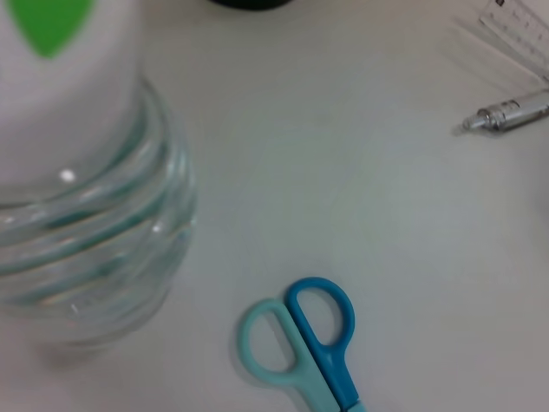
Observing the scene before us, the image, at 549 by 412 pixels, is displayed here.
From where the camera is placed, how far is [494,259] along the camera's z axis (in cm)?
26.3

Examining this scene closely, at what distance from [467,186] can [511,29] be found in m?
0.11

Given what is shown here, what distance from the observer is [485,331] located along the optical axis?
0.823 ft

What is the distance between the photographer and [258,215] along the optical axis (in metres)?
0.24

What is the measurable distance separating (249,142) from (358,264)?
0.08 meters

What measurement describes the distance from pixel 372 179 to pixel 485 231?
63 millimetres

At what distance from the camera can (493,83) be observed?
0.29 m

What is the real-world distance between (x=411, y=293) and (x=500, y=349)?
50 mm

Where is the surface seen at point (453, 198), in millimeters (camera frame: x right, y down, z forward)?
(89, -4, 268)

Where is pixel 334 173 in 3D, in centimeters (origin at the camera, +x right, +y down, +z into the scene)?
(2.9, -1.6, 25.5)

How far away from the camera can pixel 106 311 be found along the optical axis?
21.0 cm

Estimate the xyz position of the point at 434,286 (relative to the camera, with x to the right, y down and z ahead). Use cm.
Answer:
(7.6, 3.8, 25.1)

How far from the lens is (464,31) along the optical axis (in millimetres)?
300

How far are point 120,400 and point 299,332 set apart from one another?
7.7cm

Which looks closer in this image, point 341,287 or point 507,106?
point 341,287

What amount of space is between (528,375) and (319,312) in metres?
0.10

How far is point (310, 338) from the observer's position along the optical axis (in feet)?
0.74

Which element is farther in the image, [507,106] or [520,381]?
[507,106]

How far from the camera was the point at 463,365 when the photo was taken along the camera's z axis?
0.24 m

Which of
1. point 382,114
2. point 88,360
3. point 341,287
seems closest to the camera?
point 88,360

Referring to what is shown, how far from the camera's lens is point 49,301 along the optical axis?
0.20m

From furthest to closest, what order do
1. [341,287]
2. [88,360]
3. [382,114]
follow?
1. [382,114]
2. [341,287]
3. [88,360]

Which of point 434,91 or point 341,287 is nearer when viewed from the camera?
point 341,287
